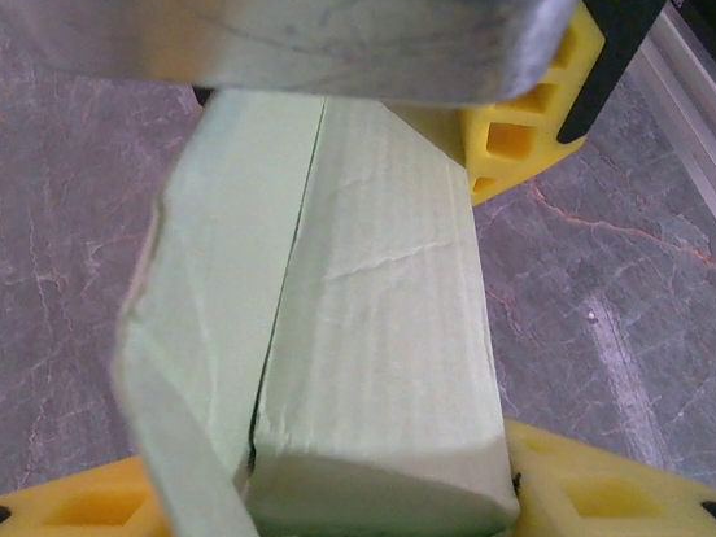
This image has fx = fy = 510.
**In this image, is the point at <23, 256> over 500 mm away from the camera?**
No

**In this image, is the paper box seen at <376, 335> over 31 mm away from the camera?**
Yes

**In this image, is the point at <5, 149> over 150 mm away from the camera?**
Yes

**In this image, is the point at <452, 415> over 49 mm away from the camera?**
Yes

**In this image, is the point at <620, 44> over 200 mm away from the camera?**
No

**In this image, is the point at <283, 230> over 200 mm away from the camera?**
No

